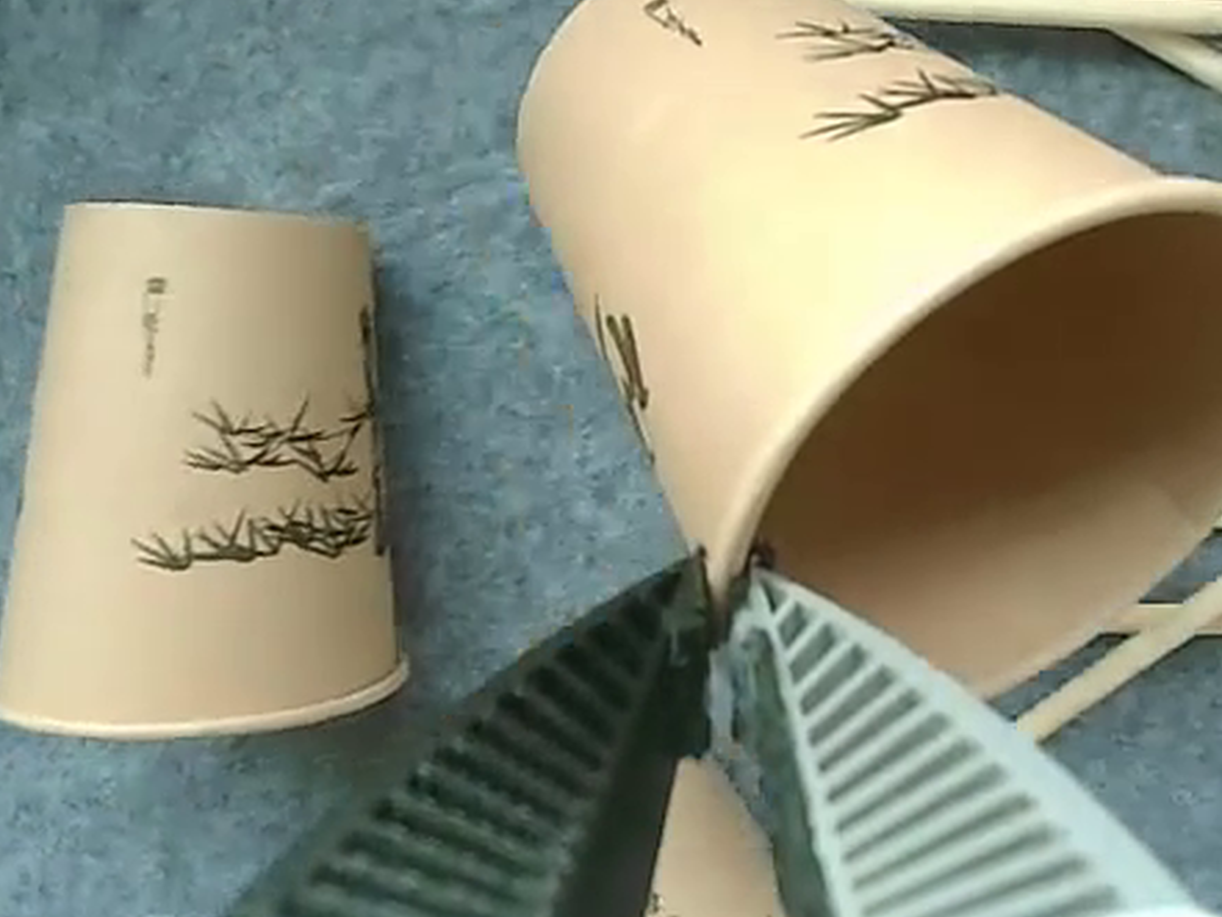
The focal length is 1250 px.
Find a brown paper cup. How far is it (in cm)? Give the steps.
Location: (200, 585)
Edge pixels: (193, 209), (193, 732)
Size in the image = 732 − 209 = 523 px
Physical size ≈ 8.4 cm
Distance = focal length × physical size ÷ size in the image = 1250 × 8.4 ÷ 523 = 20.1 cm
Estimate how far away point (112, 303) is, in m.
0.208
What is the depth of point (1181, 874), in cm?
23.3
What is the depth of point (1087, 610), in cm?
16.9
